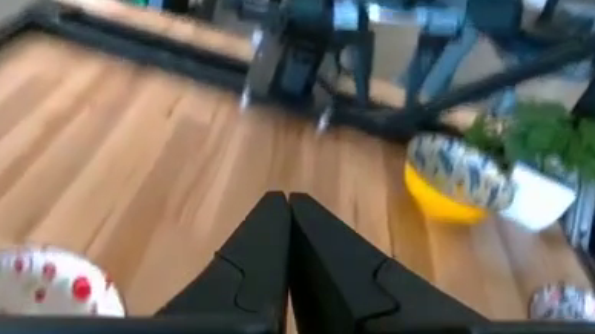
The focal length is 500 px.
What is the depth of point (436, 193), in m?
0.509
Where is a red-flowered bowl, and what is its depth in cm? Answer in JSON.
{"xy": [25, 281], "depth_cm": 32.8}
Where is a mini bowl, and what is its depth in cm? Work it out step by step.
Position in the image: (465, 175)
Edges: (409, 142), (511, 201)
Size in pixels = √((511 - 409)² + (201 - 142)²) = 118 px
Real size ≈ 12.7 cm
Distance from the camera = focal length · real size / size in pixels = 500 · 12.7 / 118 = 53.8 cm
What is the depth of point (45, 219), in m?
0.421
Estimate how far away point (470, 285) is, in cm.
48.1
